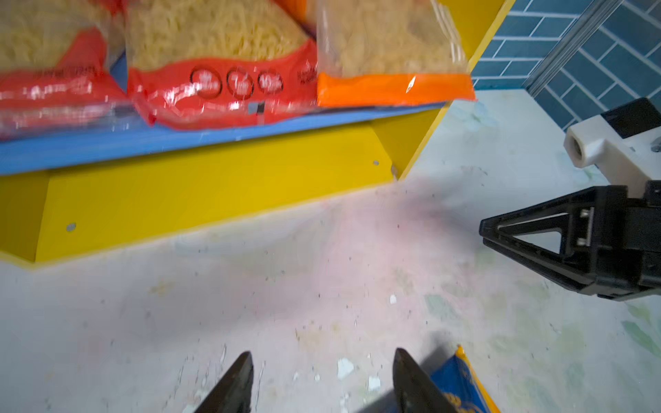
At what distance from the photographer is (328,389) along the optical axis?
0.821 feet

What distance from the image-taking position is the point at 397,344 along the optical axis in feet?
0.918

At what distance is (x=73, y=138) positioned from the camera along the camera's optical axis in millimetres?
183

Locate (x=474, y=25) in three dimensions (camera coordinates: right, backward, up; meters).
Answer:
(0.150, -0.228, 0.185)

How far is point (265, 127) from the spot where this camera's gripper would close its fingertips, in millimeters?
192

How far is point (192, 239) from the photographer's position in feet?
1.007

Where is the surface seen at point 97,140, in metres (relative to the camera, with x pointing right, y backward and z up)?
(-0.179, -0.185, 0.064)

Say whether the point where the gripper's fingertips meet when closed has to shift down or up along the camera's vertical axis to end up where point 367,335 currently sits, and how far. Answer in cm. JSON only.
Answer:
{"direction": "down", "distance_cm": 7.3}

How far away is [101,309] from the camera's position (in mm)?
259

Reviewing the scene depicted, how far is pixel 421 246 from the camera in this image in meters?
0.344

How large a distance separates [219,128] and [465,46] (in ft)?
0.852

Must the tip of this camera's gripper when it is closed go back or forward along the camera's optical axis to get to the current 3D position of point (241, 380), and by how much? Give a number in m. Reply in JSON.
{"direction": "back", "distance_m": 0.018}

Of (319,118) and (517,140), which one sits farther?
(517,140)

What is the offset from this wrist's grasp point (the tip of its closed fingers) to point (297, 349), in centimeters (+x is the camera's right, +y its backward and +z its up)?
(-2.7, -17.0, -8.0)

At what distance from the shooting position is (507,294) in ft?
1.072

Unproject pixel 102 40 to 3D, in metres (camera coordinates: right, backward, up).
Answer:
(-0.164, -0.174, 0.131)

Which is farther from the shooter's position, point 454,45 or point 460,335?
point 460,335

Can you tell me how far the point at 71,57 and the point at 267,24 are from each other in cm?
14.8

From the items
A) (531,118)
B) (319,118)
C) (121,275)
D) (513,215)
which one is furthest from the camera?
(531,118)

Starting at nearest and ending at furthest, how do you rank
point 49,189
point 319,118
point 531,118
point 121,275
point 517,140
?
1. point 319,118
2. point 121,275
3. point 49,189
4. point 517,140
5. point 531,118

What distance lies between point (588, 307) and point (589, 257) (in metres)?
0.301

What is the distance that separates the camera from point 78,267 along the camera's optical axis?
275 millimetres

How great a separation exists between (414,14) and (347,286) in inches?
11.50

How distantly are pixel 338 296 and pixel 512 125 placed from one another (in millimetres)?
545

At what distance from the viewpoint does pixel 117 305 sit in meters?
0.263

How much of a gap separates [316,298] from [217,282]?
0.406 ft

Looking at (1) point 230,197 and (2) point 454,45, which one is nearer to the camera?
(2) point 454,45
